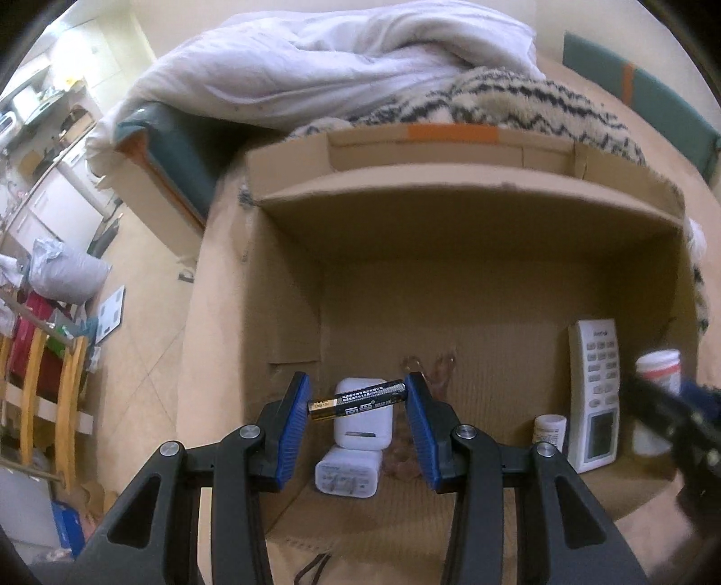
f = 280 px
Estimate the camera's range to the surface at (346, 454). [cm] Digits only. 17.6
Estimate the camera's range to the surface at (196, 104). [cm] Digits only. 27.1
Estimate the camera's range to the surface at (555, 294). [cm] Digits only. 18.6
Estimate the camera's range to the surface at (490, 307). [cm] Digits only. 19.6
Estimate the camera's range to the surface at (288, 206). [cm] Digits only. 13.1
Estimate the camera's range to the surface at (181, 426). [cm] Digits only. 24.0
